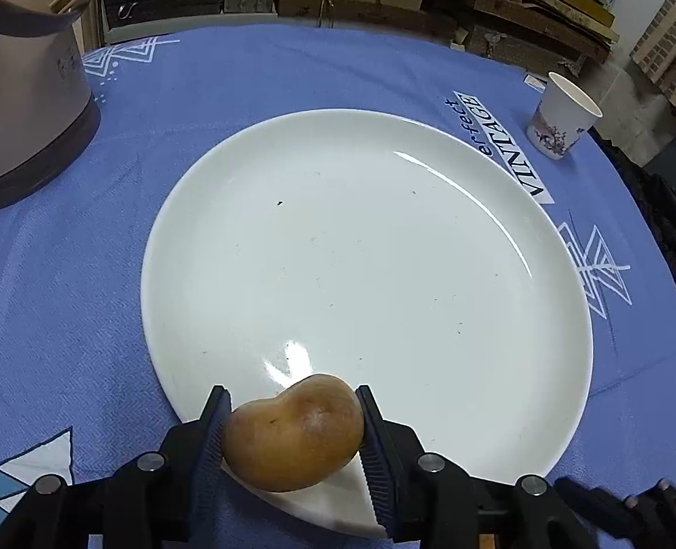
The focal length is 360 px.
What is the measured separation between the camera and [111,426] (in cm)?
13.7

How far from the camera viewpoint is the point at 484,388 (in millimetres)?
180

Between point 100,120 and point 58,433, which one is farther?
point 100,120

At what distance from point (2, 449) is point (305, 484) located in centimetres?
17.5

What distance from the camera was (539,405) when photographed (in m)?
0.170

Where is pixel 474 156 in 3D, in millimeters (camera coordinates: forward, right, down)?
(244, 104, -89)

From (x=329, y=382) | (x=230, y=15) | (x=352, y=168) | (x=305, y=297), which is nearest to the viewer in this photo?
(x=329, y=382)

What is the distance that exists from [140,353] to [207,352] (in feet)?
0.138

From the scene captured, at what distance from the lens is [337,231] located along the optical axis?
8.51 inches

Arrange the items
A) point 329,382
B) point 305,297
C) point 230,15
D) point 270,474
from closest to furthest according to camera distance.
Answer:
point 270,474 → point 329,382 → point 305,297 → point 230,15

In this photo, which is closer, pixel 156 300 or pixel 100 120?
pixel 156 300

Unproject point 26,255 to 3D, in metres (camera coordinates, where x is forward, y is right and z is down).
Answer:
(0.171, -0.206, -0.019)

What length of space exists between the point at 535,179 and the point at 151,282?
1.118 ft

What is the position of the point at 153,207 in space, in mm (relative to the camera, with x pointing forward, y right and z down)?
(207, -119, -46)

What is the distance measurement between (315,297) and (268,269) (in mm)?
30

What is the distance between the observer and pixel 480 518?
63mm

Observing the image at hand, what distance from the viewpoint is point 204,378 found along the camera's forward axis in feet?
0.456

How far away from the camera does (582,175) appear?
13.66 inches

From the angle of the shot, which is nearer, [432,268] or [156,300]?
[156,300]

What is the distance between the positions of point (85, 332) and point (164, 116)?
0.648ft

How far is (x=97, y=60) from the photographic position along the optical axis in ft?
0.959

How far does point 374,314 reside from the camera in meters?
0.192

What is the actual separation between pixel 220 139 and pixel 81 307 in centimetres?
16.1
